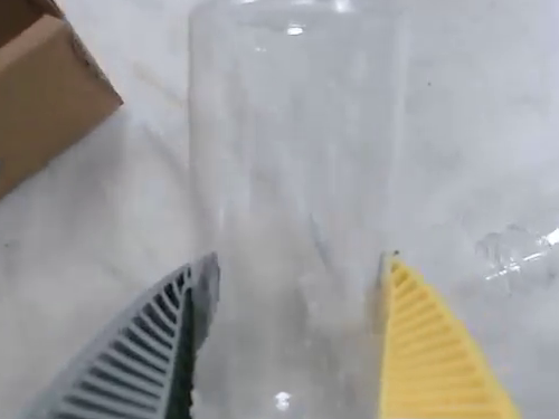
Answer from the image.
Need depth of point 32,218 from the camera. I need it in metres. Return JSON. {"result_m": 0.158}
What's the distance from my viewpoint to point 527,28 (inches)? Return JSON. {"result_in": 7.1}
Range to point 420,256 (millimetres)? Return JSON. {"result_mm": 161}
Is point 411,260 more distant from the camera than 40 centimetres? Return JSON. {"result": false}
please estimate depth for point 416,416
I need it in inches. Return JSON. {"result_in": 3.3}
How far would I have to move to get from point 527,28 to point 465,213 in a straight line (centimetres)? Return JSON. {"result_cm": 7.3}
